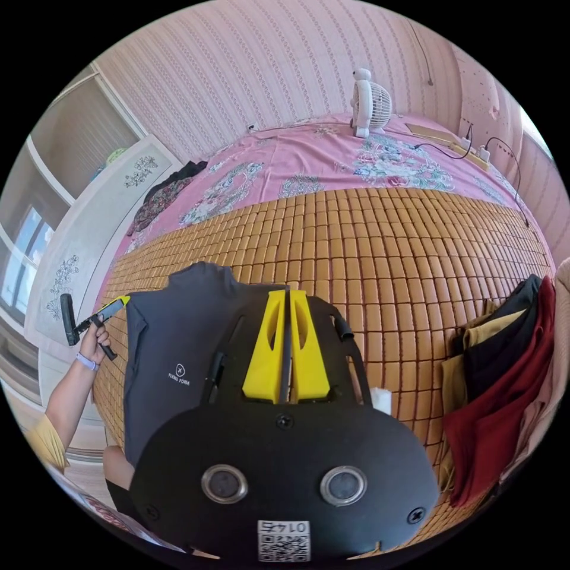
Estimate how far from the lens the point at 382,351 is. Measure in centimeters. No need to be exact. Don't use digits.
Twenty-five centimetres.
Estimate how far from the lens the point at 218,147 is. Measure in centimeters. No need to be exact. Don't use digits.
One hundred forty-one centimetres.
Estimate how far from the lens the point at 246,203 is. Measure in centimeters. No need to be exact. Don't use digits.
Fifty-seven centimetres.
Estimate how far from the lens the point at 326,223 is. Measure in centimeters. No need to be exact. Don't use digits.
Forty centimetres.
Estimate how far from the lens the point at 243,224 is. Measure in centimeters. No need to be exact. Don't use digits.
Fifty centimetres.
